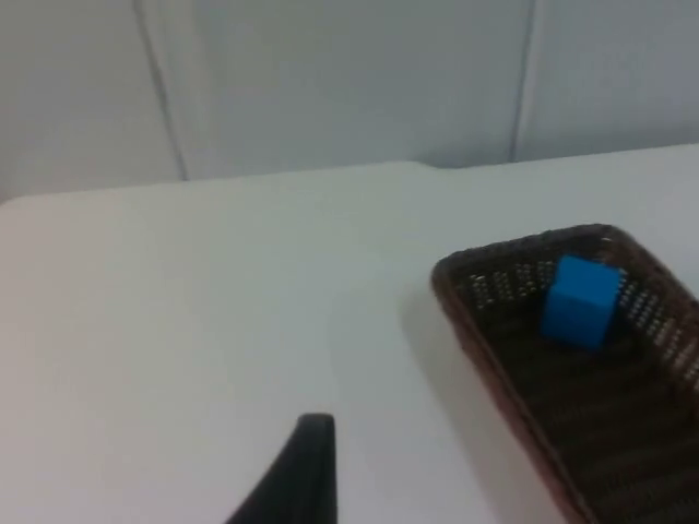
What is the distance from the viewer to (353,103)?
0.75 metres

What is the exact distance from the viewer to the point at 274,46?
69.2 centimetres

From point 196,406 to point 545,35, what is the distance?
53.1cm

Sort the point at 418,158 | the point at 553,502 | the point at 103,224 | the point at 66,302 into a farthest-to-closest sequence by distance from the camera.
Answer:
1. the point at 418,158
2. the point at 103,224
3. the point at 66,302
4. the point at 553,502

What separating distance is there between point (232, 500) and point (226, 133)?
422mm

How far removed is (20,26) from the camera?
64.1cm

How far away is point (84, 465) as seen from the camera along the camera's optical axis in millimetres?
505

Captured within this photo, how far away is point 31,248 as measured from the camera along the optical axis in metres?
0.70

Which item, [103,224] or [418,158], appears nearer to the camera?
[103,224]

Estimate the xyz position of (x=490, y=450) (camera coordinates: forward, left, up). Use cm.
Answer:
(50.8, -10.4, -13.3)

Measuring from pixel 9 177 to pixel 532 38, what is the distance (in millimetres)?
596

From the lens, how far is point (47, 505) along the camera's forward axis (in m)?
0.48

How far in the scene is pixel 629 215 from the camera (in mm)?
727

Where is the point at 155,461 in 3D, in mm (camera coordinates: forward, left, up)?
(508, 149, -141)

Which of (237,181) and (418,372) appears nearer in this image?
(418,372)

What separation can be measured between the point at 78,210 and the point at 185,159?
12.9 centimetres

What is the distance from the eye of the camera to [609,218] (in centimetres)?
72.2

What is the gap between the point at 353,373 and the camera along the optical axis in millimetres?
566

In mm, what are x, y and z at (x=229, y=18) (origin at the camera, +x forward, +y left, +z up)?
(665, 122, 252)

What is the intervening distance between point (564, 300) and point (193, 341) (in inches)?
12.54

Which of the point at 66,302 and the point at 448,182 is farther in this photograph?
the point at 448,182

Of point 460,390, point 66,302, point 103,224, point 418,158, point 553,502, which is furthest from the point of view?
point 418,158

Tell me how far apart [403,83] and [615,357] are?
1.223ft
